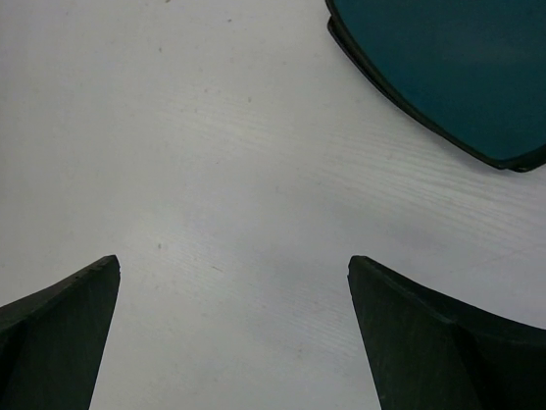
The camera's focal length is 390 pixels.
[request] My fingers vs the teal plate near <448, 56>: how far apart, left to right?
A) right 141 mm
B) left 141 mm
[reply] A
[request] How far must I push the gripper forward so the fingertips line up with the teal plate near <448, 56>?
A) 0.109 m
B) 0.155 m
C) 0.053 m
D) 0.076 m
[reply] B
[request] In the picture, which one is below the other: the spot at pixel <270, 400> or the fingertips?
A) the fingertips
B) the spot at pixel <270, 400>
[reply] B
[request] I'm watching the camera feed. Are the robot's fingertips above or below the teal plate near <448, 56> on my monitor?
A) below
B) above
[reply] A
